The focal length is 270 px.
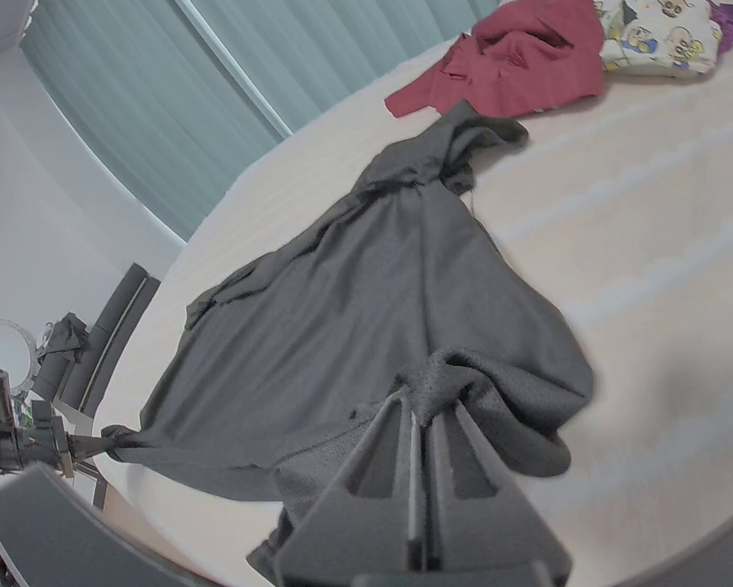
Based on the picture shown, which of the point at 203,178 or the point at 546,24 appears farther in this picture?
the point at 203,178

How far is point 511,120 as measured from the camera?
0.609ft

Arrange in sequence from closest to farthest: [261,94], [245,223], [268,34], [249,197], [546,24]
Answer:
[546,24] < [245,223] < [249,197] < [268,34] < [261,94]

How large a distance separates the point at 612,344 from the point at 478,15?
1.695m

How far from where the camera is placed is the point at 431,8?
2.933 ft

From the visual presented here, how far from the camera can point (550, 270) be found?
136 mm

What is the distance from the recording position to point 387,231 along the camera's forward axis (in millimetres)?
245

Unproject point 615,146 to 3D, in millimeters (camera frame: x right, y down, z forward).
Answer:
(191, -109, 138)

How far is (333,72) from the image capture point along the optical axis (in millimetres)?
1222

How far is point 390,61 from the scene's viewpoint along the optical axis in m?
1.148

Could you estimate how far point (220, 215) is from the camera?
3.168 ft

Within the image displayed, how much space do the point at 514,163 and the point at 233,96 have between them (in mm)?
1846

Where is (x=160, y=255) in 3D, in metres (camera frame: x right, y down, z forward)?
(-1.832, -0.268, 2.161)

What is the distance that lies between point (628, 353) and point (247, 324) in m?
0.317

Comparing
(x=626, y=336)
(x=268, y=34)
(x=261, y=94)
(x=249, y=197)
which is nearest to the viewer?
(x=626, y=336)

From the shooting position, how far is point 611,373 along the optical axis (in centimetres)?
9.2

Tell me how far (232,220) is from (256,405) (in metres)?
0.675

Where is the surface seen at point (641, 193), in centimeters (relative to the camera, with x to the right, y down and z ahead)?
(17.3, -5.8, 11.3)

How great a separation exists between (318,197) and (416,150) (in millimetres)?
231

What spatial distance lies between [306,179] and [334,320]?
40.4cm

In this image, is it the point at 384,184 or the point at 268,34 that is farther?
the point at 268,34

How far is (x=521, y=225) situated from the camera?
6.50 inches

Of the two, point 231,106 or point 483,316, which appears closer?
point 483,316
